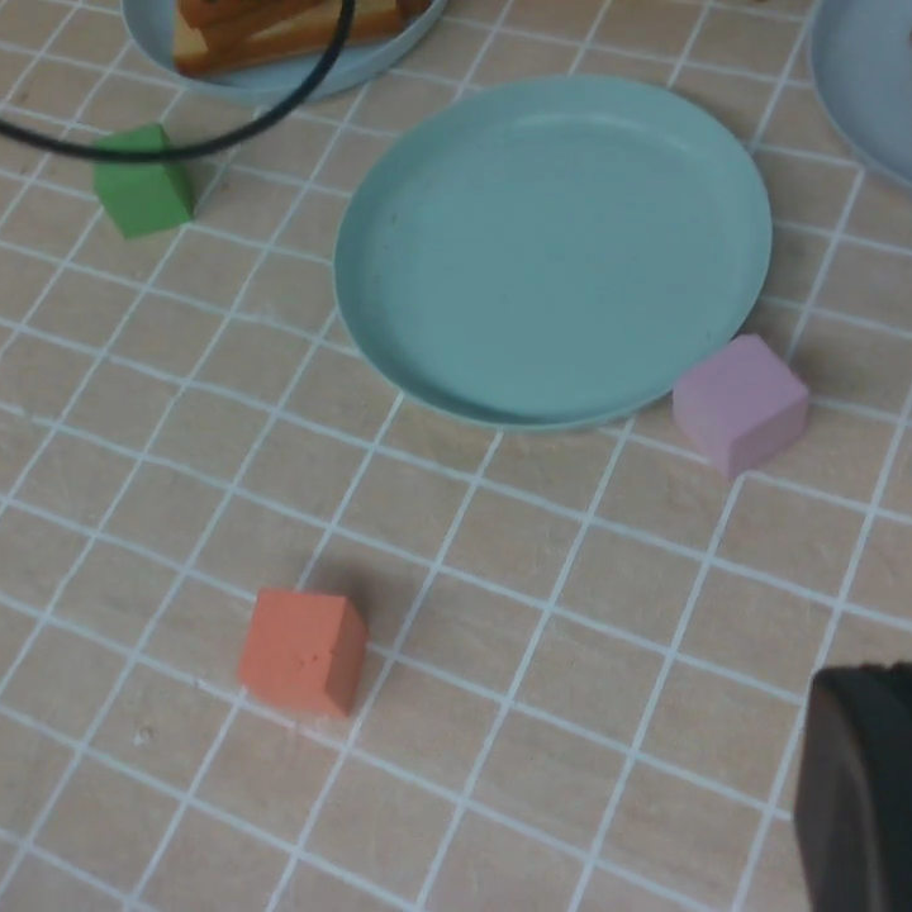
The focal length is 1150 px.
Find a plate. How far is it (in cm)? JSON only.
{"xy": [551, 242], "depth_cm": 51.3}
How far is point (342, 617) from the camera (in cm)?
41.4
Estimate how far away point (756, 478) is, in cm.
44.5
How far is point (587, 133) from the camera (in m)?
0.536
